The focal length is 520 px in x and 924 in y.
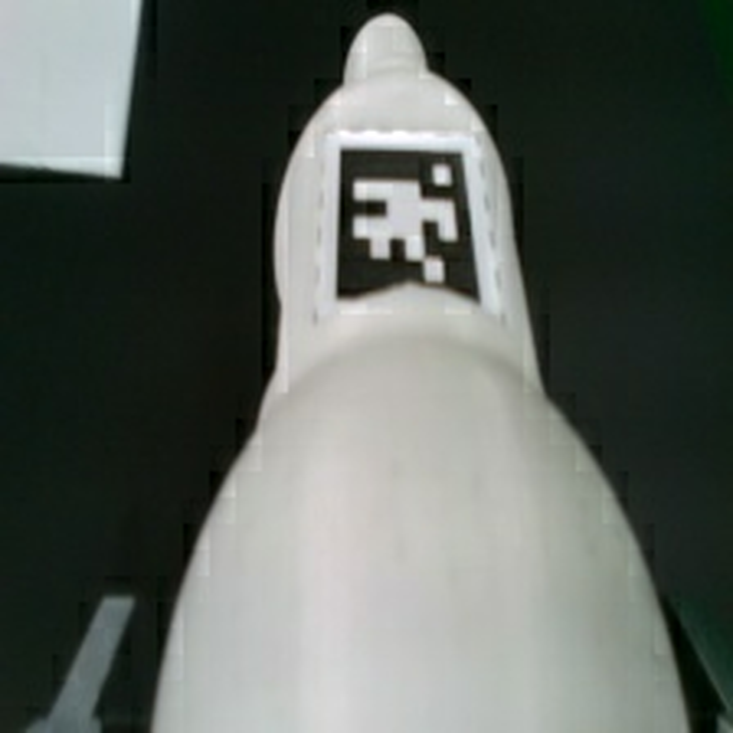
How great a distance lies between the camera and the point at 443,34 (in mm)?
234

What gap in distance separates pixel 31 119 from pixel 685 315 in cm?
25.0

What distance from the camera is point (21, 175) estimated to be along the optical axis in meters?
0.17

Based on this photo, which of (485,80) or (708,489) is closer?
(708,489)

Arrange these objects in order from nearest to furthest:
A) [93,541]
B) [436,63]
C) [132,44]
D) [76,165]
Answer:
[93,541], [76,165], [132,44], [436,63]

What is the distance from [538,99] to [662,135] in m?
0.06

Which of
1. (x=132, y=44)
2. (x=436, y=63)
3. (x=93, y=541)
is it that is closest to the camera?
(x=93, y=541)

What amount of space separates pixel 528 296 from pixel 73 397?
6.15 inches

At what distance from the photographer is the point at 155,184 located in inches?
7.08

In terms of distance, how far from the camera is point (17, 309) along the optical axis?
0.16m

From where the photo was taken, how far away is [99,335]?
16.1 centimetres

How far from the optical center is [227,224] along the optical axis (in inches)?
7.13

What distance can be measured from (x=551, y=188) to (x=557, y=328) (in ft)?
0.13

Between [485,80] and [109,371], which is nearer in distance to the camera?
[109,371]

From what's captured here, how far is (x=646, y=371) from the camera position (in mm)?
199

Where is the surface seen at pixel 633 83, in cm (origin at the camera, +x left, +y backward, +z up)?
(-12.6, -24.9, 7.5)

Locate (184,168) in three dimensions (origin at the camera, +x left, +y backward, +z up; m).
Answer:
(0.066, -0.184, 0.038)

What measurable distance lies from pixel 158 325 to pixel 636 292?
18.1 cm

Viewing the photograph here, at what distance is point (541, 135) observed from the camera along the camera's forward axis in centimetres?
22.6

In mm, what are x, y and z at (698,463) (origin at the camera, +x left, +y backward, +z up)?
(-121, -192, -21)

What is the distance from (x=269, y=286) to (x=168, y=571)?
6.2 centimetres

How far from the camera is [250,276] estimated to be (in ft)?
0.58

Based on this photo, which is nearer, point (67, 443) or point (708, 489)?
point (67, 443)
